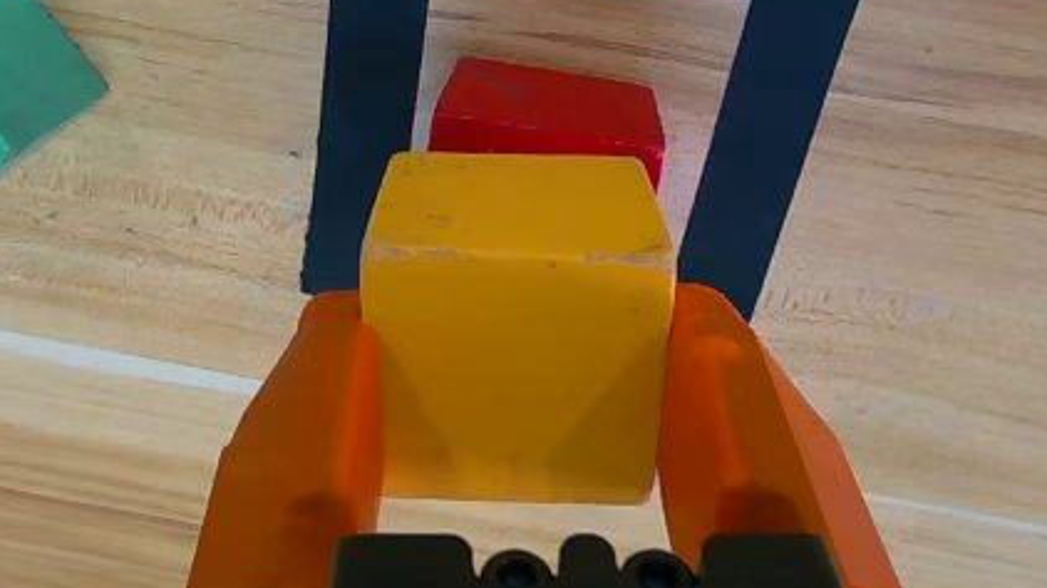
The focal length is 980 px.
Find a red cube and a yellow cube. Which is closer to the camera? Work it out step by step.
Red cube: pixel (544, 115), depth: about 17.2 cm
Yellow cube: pixel (519, 323), depth: about 12.8 cm
Comparison: 12.8 < 17.2
Closer: yellow cube
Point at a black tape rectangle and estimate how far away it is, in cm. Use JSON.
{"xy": [388, 50], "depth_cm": 20.0}
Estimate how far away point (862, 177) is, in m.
0.202
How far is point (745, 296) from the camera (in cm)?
21.6
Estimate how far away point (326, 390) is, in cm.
11.4
